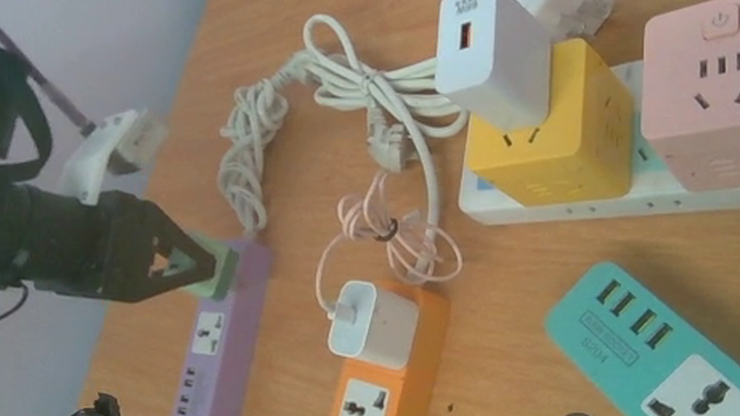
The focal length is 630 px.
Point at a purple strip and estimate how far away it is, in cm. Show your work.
Position in the image: (220, 344)
Opposite edges: (194, 330), (255, 344)
Span in the image = √((255 - 194)² + (344 - 330)²) = 63 px
Real span ≈ 5.4 cm
Distance = focal length × real span / span in the image = 630 × 5.4 / 63 = 54.0 cm
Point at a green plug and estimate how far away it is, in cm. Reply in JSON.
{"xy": [223, 269], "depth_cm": 48.2}
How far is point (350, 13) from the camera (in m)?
0.57
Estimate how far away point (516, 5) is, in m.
0.27
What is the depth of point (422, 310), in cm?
37.7
